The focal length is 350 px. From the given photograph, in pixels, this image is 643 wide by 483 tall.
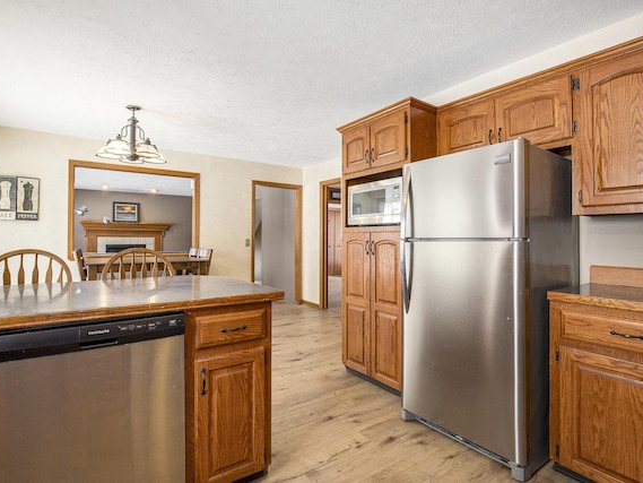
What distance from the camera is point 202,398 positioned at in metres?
1.40

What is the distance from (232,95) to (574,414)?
3118mm

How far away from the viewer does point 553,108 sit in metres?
2.02

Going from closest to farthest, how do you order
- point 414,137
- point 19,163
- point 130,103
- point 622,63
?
point 622,63 → point 414,137 → point 130,103 → point 19,163

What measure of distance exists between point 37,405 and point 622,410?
2224 millimetres

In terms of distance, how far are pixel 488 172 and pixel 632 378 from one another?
106cm

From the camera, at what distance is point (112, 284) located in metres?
1.77

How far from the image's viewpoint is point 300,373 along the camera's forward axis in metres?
2.89

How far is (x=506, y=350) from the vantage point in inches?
67.6

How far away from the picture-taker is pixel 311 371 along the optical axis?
2.94m

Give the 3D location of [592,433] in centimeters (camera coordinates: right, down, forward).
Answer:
(120, 85, 159)

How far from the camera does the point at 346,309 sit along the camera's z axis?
2.94 m

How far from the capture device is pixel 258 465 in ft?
5.14

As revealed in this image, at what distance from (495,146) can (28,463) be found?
2283mm

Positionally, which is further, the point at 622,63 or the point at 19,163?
the point at 19,163

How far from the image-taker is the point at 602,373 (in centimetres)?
156

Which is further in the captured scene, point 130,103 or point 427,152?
point 130,103

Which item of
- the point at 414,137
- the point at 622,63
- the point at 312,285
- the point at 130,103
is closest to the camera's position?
the point at 622,63

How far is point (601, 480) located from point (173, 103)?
3.79 m

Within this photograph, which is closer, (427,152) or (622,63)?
(622,63)

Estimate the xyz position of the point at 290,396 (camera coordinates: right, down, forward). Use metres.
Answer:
(-0.22, 1.11, 2.49)

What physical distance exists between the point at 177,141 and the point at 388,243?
10.5 ft

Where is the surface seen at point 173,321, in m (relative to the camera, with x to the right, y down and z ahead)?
(-0.58, 0.31, 1.33)
